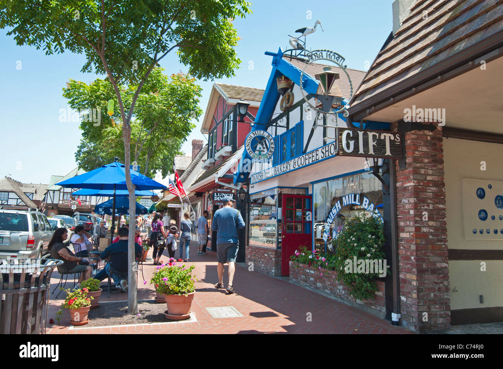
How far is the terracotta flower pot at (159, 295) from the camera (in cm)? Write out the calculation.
Opposite edges: (156, 285), (160, 303)
Actual size: about 32.4 cm
Size in the image = sqrt((160 - 156)^2 + (303 - 285)^2) = 18 px
Focal length: about 360 px
Depth = focal length * actual size / size in the image = 360 * 32.4 / 18 = 648.0 cm
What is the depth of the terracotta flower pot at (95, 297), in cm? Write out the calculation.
Opposite edges: (95, 291), (95, 307)
Actual size: about 26.2 cm
Size in the image = 307 - 291 = 16 px
Depth = focal length * actual size / size in the image = 360 * 26.2 / 16 = 589.5 cm
